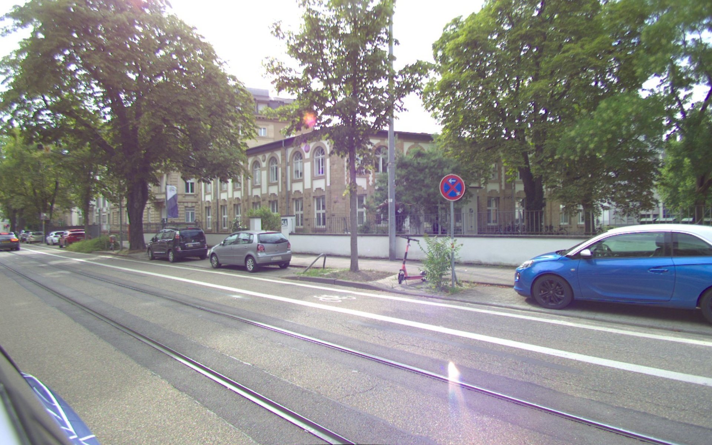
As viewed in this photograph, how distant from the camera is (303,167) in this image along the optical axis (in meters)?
27.7

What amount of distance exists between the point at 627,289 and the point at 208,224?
37.6 m

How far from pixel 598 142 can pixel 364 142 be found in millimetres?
10479

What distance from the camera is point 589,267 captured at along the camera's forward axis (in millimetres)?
6299

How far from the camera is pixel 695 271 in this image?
5.44 metres

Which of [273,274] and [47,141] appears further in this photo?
[47,141]

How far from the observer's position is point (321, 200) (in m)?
26.8

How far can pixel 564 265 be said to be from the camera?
653 cm

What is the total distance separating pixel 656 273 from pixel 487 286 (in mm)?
3636

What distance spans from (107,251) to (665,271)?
102 ft

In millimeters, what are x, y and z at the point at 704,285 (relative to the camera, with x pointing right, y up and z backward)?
(5121, -906, -5360)

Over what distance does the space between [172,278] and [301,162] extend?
1817 cm

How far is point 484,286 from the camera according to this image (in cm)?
899

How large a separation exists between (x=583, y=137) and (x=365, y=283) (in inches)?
459

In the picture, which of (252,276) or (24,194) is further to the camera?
(24,194)

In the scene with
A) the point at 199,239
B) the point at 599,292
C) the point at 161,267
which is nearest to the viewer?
the point at 599,292

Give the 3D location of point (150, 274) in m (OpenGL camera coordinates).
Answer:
(-6.79, -1.76, -12.56)

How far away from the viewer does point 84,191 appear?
3124 centimetres

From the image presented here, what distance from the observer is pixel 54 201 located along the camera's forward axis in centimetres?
4419

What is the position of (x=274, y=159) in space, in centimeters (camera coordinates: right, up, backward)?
(-631, 499, -3064)

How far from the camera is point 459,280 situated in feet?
30.2

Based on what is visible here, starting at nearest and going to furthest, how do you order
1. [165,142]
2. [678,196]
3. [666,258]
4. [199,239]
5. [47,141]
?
[666,258], [199,239], [165,142], [47,141], [678,196]

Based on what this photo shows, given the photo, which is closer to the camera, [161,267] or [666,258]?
[666,258]
